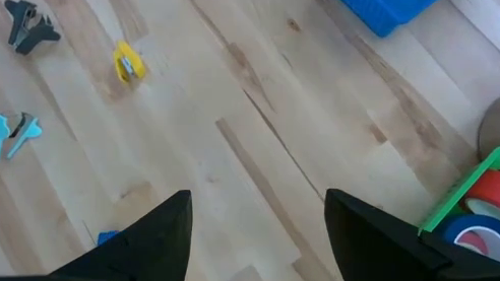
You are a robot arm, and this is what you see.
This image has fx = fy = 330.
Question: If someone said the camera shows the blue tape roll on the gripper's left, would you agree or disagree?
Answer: Disagree.

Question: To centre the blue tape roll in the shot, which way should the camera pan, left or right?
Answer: Right.

